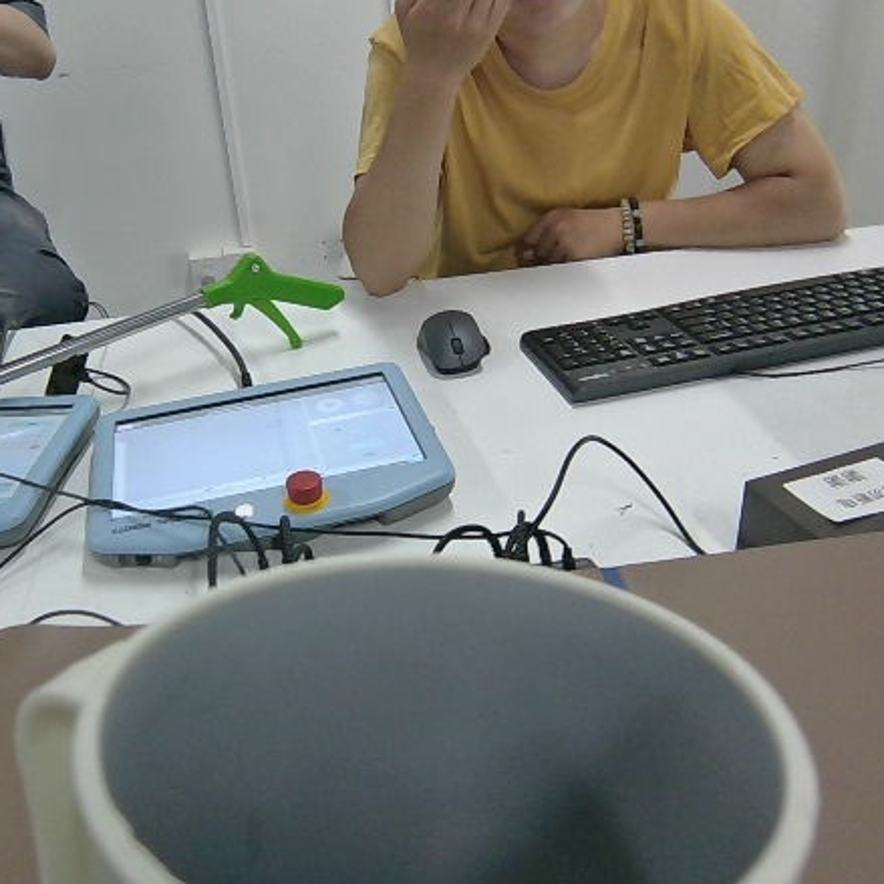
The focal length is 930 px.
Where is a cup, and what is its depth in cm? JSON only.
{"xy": [399, 721], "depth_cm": 15.2}
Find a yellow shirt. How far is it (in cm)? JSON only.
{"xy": [681, 79], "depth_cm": 113.3}
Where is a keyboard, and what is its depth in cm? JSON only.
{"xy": [754, 329], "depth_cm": 93.2}
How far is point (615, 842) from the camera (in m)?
0.143
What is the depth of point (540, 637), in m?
0.146
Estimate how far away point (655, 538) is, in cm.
70.1
